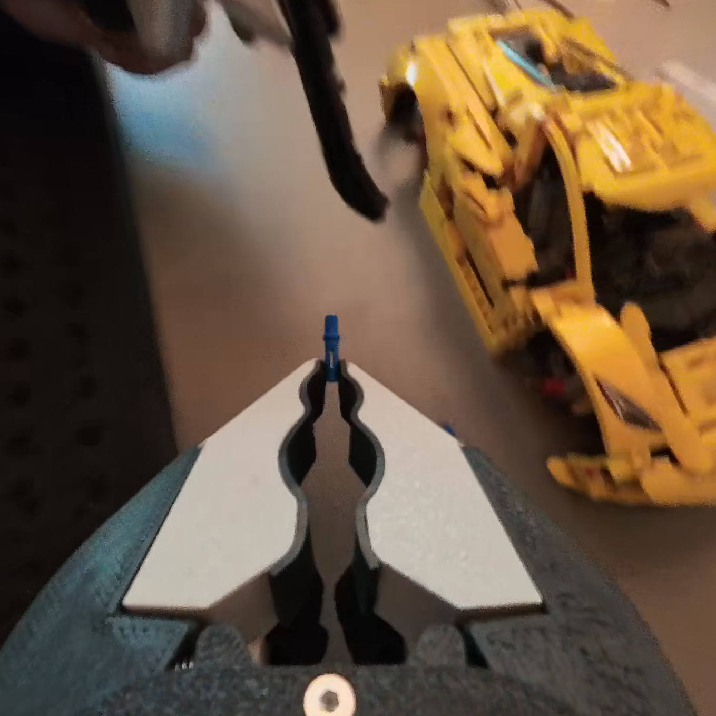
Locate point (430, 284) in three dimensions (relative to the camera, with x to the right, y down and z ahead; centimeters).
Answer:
(3.7, -3.6, 23.3)

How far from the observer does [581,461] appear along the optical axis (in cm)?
17.2

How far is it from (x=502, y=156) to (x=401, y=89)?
0.098 metres

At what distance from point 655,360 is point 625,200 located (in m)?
0.062

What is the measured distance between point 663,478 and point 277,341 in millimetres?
169

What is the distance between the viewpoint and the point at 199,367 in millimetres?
196

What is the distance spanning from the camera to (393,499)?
0.261 feet

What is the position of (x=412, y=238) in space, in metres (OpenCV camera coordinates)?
(0.029, -0.063, 0.246)

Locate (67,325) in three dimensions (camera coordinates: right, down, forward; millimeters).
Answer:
(-123, -12, 176)

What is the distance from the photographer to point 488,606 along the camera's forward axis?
0.198 ft

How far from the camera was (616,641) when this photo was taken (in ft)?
0.185

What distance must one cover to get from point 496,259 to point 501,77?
9.1 centimetres

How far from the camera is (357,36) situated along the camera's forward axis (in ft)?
1.052

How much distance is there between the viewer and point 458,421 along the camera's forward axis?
19.8cm

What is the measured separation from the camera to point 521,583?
0.211 ft

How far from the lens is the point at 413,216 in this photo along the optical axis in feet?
0.831
